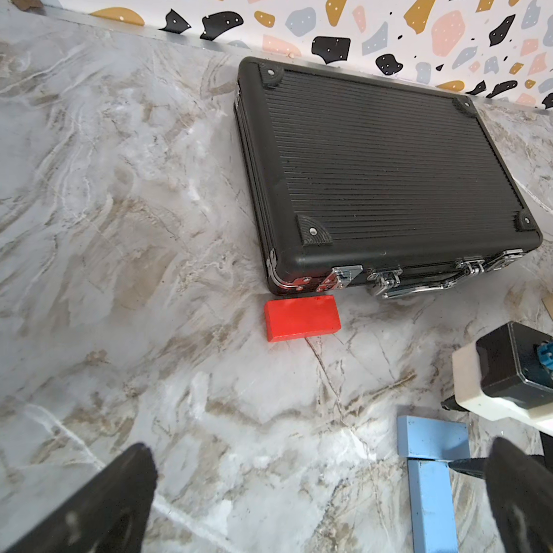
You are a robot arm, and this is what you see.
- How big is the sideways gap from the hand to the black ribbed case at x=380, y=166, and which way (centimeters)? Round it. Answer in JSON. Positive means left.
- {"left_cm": -6}
